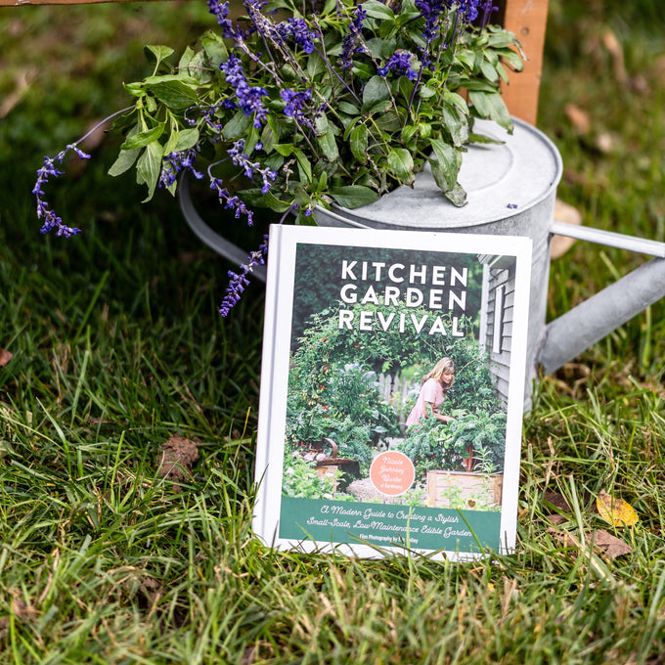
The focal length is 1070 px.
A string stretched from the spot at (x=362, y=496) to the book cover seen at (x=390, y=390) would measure 8.8 cm.
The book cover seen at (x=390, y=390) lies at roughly 86.8 cm from the camera.
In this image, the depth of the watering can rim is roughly 89.8 cm.
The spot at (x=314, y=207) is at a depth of 87.2 cm.
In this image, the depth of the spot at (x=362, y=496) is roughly 86.0 cm.
